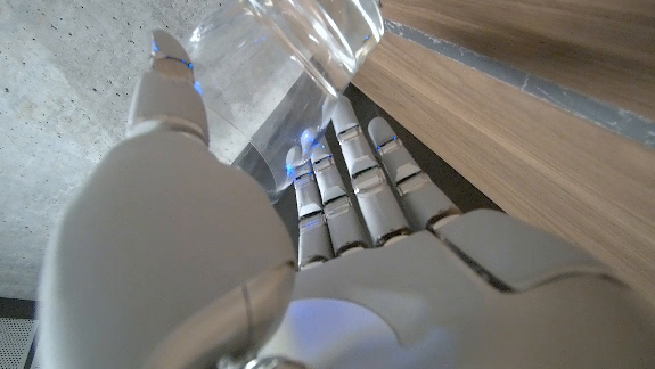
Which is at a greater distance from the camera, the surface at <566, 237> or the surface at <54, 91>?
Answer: the surface at <54, 91>
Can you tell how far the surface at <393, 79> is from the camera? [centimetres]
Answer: That's 43.1 centimetres.
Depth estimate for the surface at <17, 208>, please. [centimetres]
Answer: 81.5 centimetres or so.
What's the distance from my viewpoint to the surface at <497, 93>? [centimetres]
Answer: Somewhere near 24.0 centimetres.
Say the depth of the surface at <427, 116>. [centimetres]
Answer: 41.4 centimetres from the camera.
